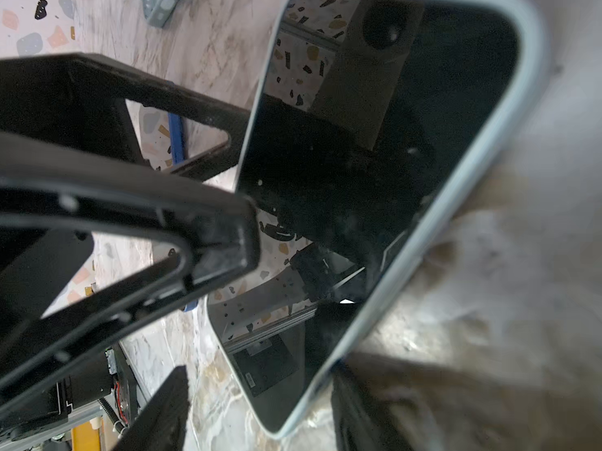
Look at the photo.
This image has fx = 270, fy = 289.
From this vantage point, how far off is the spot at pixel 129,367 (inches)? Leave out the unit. 13.8
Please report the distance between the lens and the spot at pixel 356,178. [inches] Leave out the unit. 3.2
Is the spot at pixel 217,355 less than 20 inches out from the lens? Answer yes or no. yes
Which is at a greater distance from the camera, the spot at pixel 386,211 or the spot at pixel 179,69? spot at pixel 179,69
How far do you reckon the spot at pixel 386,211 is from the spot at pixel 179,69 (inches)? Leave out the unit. 6.5
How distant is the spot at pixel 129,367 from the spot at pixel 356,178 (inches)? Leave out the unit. 16.5
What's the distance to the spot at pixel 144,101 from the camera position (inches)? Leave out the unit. 3.8
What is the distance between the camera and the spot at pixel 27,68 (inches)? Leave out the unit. 3.0
